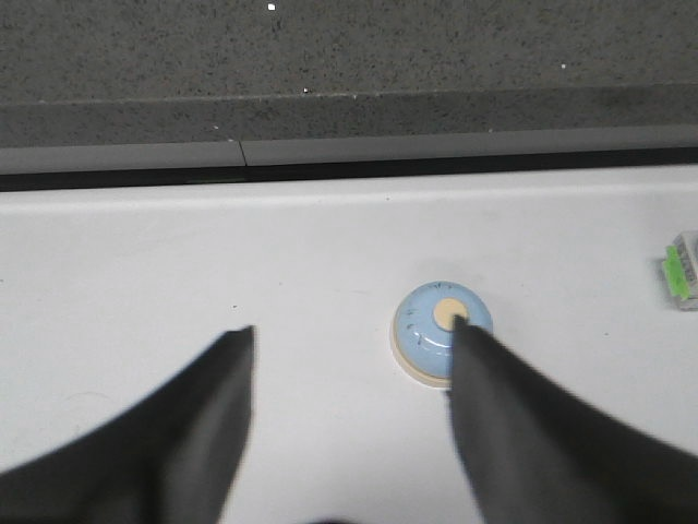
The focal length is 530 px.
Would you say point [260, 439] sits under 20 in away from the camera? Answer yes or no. yes
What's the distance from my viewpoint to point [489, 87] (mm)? approx. 315 mm
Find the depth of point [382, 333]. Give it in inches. approx. 13.6 in
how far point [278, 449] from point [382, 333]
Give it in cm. approx. 9.3 cm
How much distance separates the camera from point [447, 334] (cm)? approx. 30.7 cm
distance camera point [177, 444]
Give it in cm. approx. 7.7 cm
